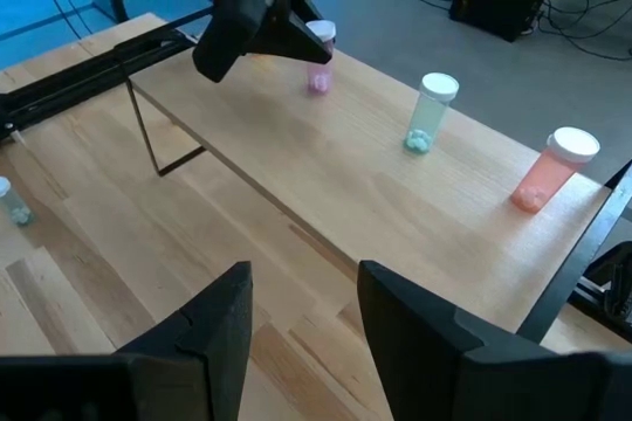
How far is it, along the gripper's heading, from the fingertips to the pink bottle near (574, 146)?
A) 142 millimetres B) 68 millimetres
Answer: A)
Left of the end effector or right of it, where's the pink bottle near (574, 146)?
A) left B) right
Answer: B)
